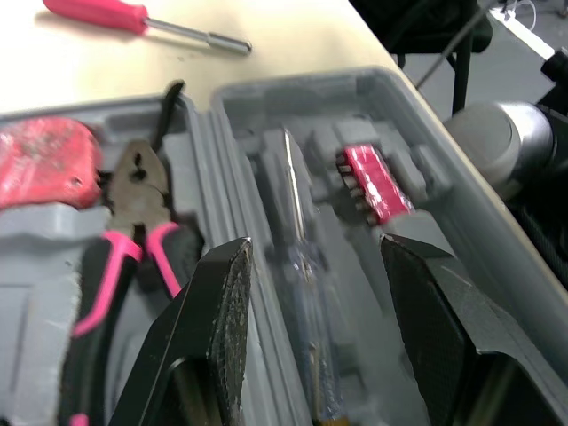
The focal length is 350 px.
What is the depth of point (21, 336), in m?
0.123
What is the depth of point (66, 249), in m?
0.146
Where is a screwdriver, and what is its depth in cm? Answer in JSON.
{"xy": [130, 19], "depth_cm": 25.4}
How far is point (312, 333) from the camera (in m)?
0.133
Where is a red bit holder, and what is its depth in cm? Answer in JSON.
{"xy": [361, 168], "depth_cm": 17.2}
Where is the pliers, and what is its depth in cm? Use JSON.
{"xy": [138, 191], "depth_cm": 15.6}
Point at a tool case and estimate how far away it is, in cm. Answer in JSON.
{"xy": [222, 154], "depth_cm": 17.1}
